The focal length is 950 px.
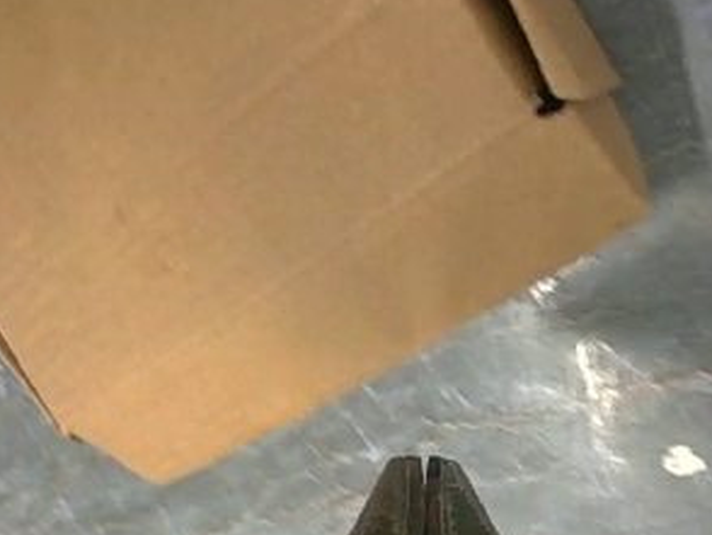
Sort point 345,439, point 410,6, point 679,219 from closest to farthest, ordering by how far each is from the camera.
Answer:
point 410,6
point 679,219
point 345,439

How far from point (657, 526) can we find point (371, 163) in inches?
3.59

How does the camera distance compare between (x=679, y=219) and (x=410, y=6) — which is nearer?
(x=410, y=6)

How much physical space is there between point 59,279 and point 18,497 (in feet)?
0.353

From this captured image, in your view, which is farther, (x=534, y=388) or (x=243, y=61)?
(x=534, y=388)

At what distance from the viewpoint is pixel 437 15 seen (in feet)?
0.442

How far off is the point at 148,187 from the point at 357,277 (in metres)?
0.041

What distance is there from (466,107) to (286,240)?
39 mm

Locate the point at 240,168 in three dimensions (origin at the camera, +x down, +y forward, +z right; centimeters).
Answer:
(-1.6, 15.8, -1.8)

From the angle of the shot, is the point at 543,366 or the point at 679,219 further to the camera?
the point at 543,366

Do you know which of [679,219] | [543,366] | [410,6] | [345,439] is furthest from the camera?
[345,439]

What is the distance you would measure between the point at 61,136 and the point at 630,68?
99 millimetres

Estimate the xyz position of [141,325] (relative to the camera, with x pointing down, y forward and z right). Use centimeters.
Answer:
(1.1, 17.9, -3.9)

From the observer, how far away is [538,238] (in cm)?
14.4

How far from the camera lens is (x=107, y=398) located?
19.2cm

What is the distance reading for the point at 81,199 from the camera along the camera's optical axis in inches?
6.95

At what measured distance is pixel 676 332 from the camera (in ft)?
0.537

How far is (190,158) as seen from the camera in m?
0.162

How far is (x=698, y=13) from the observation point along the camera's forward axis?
0.148 meters

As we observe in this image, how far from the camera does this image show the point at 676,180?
156 millimetres

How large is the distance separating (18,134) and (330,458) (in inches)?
3.58

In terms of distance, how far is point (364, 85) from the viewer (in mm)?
143

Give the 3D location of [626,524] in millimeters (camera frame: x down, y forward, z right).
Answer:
(50, 179, 53)
